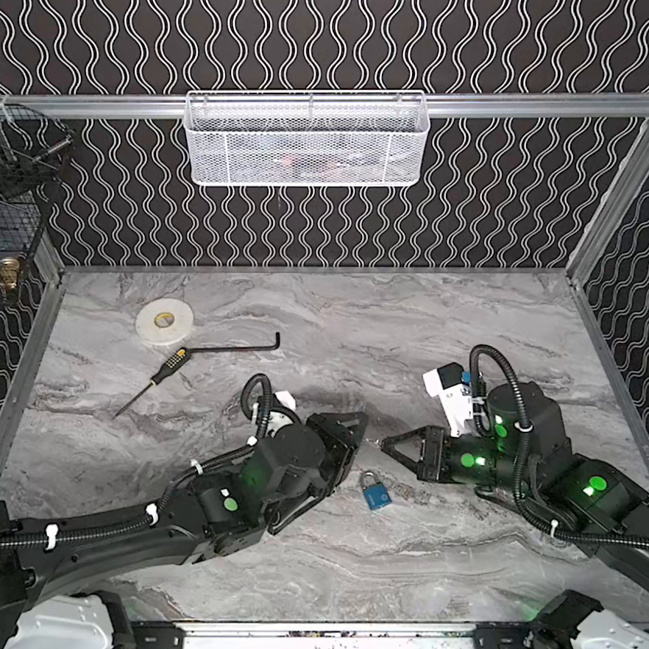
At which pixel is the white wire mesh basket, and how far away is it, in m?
(312, 138), 0.614 m
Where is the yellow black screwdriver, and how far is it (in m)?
(181, 355), 1.052 m
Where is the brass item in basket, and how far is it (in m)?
(9, 264), 0.825 m
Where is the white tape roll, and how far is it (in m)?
(165, 321), 1.132 m
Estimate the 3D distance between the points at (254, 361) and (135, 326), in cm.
25.9
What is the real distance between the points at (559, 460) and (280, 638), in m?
0.47
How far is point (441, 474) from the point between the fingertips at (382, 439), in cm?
10.8
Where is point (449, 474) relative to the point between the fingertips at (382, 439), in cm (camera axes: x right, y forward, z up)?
6.6, -8.2, -2.4
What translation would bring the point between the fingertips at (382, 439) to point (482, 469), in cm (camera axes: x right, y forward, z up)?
9.4, -11.0, -1.1
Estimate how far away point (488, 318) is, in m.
1.15
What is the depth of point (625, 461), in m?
0.94
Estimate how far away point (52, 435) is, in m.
0.97
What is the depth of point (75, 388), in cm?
103.4
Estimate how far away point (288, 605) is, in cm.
80.3
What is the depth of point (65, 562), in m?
0.46
